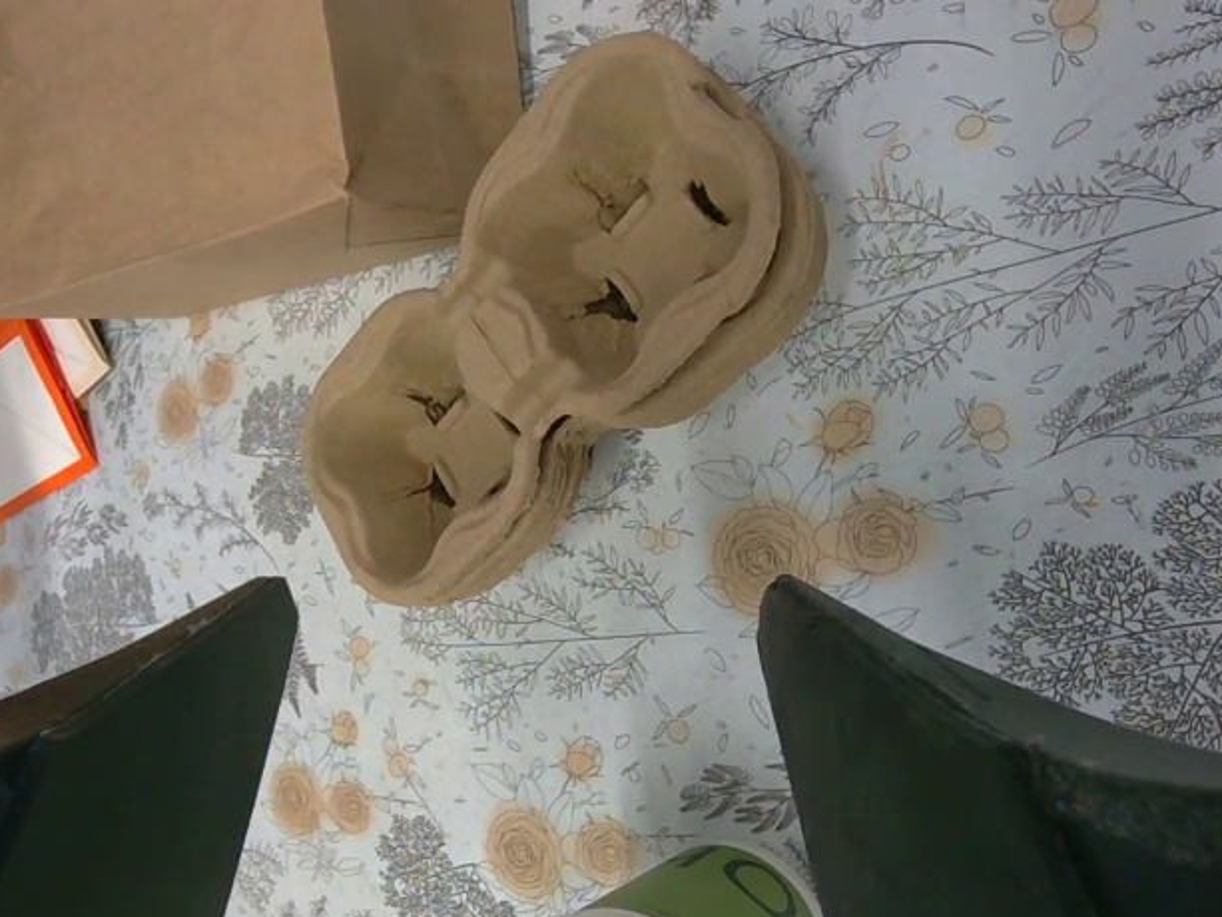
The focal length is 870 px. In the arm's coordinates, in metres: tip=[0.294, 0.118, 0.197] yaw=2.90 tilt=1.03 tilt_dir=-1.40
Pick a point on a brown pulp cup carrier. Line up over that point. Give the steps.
Brown pulp cup carrier: pixel (632, 284)
Spot straight below the gripper: (830, 550)
Offset right in the image ≈ -0.057 m
Offset up in the image ≈ 0.096 m
Image right, in the arm's axes = (cos(yaw), sin(yaw)) = (cos(2.90), sin(2.90)) = (-0.971, 0.239)
Image up, in the arm's axes = (-sin(yaw), cos(yaw)) = (-0.239, -0.971)
Move = offset right * image right + offset up * image up = -0.057 * (-0.971, 0.239) + 0.096 * (-0.239, -0.971) = (0.032, -0.107) m
Target = tip + move = (0.294, 0.118) + (0.032, -0.107) = (0.326, 0.011) m
Length of the move = sqrt(0.032^2 + (-0.107)^2) = 0.112 m
Lined up before the move (within 0.02 m)? 0.112 >= 0.02, so no
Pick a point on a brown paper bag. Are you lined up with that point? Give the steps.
Brown paper bag: pixel (222, 150)
Spot straight below the gripper: (830, 550)
Offset right in the image ≈ -0.178 m
Offset up in the image ≈ 0.147 m
Image right, in the arm's axes = (cos(yaw), sin(yaw)) = (cos(2.90), sin(2.90)) = (-0.971, 0.239)
Image up, in the arm's axes = (-sin(yaw), cos(yaw)) = (-0.239, -0.971)
Move = offset right * image right + offset up * image up = -0.178 * (-0.971, 0.239) + 0.147 * (-0.239, -0.971) = (0.138, -0.185) m
Target = tip + move = (0.294, 0.118) + (0.138, -0.185) = (0.432, -0.067) m
Length of the move = sqrt(0.138^2 + (-0.185)^2) = 0.231 m
Lined up (within 0.02 m)? 0.231 >= 0.02, so no
